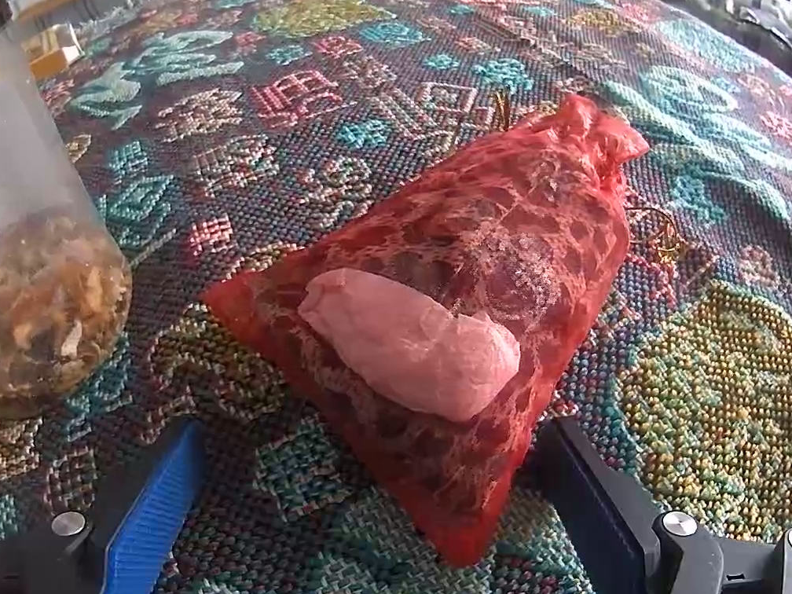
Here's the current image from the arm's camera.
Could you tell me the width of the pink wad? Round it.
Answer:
2 cm
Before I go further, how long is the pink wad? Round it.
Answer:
5 cm
